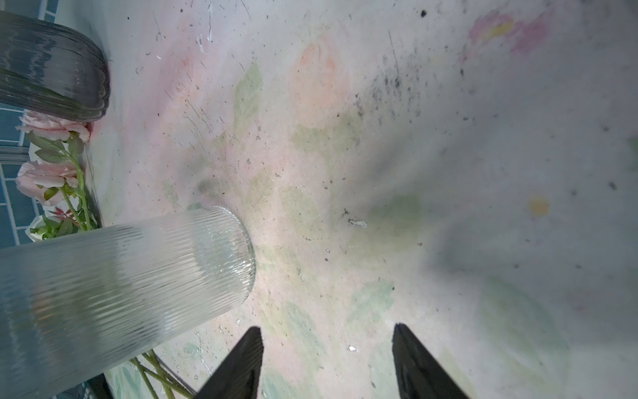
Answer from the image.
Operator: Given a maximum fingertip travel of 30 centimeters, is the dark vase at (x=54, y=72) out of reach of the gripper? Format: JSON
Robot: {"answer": true}
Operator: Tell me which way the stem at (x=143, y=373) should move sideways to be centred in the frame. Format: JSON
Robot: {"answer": "right"}
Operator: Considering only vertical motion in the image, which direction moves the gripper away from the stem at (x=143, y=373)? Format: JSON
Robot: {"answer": "up"}
